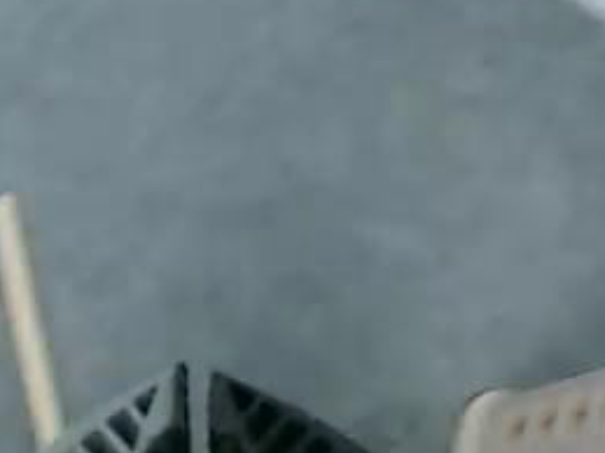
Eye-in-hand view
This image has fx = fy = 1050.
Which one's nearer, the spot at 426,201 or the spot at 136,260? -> The spot at 136,260
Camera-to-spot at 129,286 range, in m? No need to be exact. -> 0.36 m
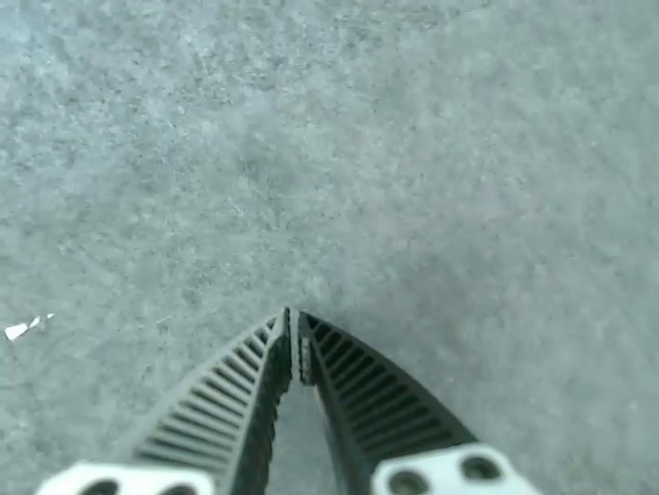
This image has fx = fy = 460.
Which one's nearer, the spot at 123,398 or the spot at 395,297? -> The spot at 123,398
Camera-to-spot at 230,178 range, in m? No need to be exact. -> 0.16 m
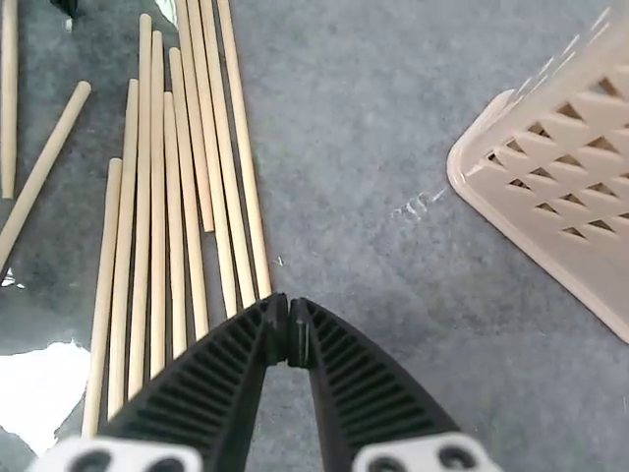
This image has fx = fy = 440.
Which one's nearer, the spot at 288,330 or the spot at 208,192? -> The spot at 288,330
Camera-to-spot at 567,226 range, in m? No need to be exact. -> 0.19 m
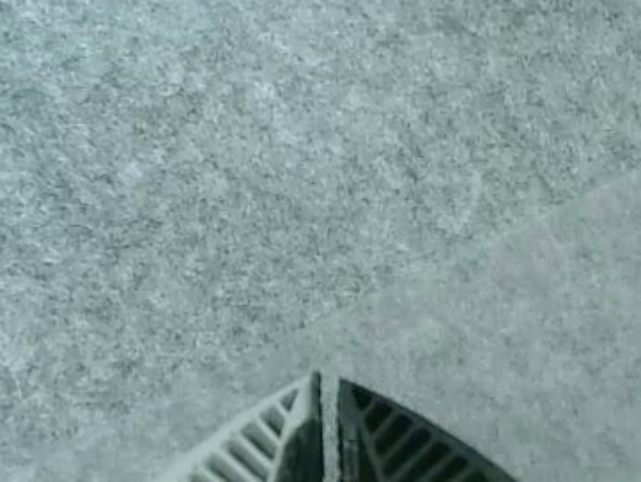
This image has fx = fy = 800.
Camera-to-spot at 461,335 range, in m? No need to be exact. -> 0.23 m
